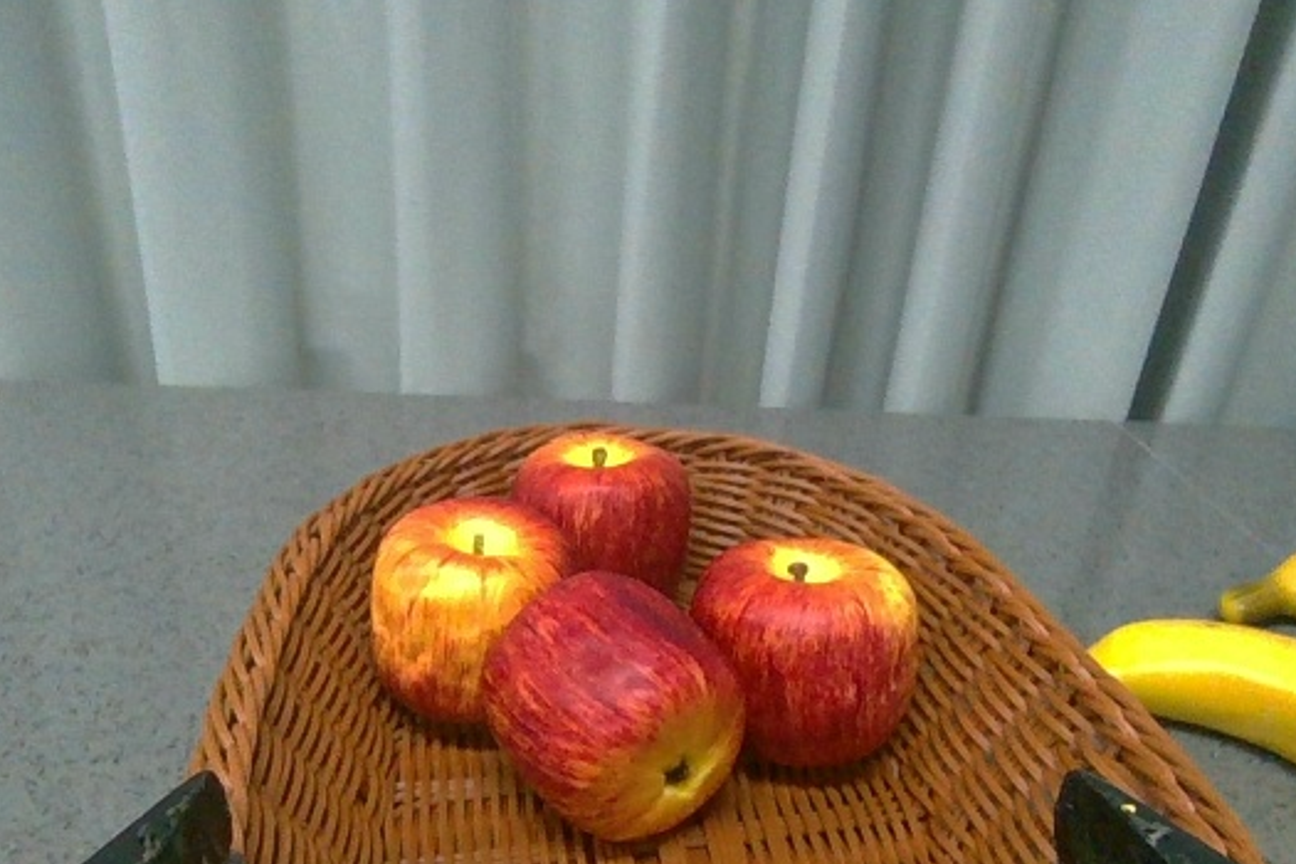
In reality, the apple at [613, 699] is 0.073 m wide.
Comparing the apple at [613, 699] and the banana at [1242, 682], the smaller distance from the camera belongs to the apple.
